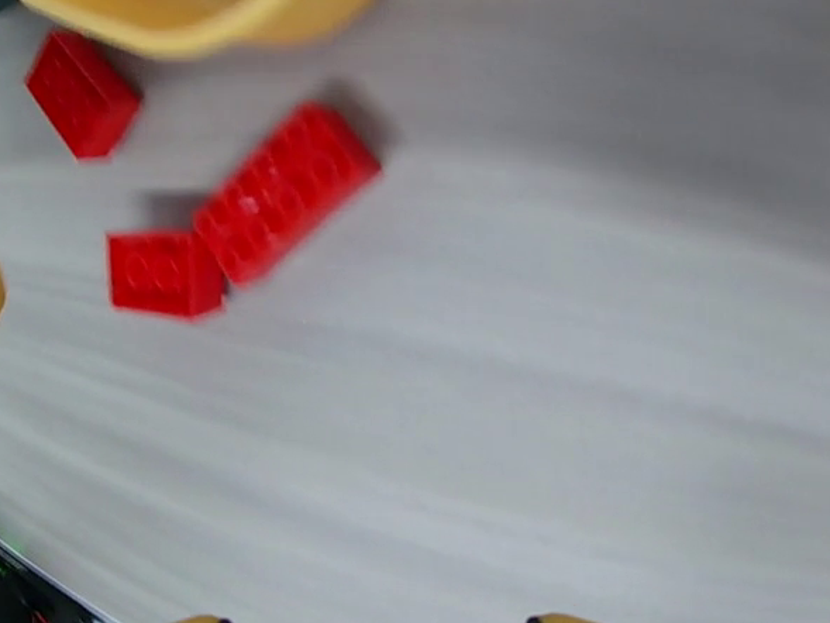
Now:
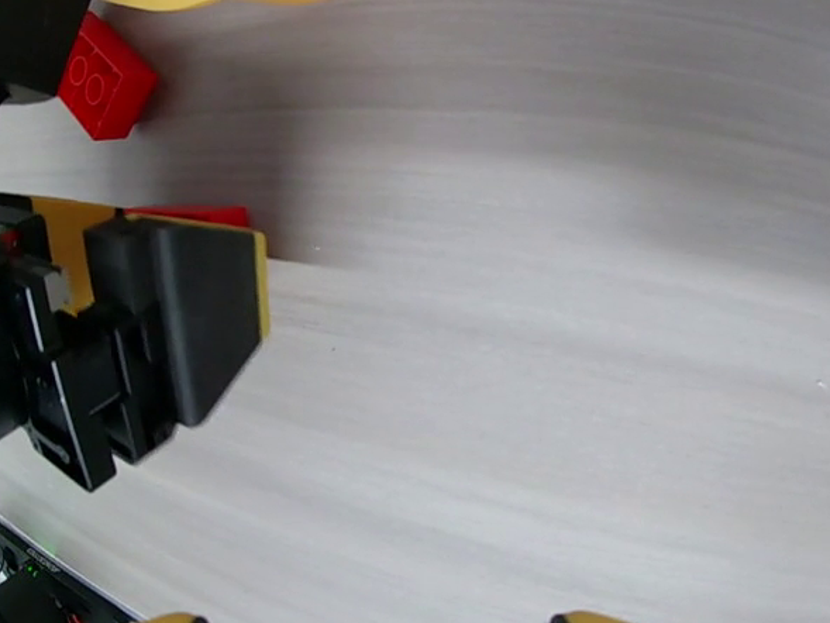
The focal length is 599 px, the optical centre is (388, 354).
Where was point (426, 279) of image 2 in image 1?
[392, 309]
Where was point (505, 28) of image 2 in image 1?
[478, 75]
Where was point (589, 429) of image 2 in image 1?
[541, 452]
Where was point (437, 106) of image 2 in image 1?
[410, 147]
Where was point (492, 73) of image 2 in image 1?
[463, 118]
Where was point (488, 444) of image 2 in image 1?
[446, 464]
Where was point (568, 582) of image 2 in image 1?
[520, 592]
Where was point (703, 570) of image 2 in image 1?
[648, 583]
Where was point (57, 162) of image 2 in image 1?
[37, 174]
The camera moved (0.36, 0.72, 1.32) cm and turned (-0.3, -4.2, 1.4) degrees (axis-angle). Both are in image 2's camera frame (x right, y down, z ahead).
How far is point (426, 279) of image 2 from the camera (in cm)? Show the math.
Same point in image 1: (392, 309)
Lens distortion: small
Corrected for the turn = (392, 309) rotated by (0.3, 4.2, -1.4) degrees = (435, 305)
Shift in y = 305 − 279 = 26 px
Pixels from centre = 305 − 354 = -49 px
Depth = (focal length × move down − pixels from centre × move ahead) ÷ shift = (599 × 0.72 − (-49) × 1.32) ÷ 26 = (431.28 − (-64.68)) ÷ 26 = 495.96 ÷ 26 = 19.1 cm
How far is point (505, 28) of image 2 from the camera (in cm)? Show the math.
Same point in image 1: (478, 75)
Lens distortion: too large to triangulate
Depth ≈ 15.2 cm
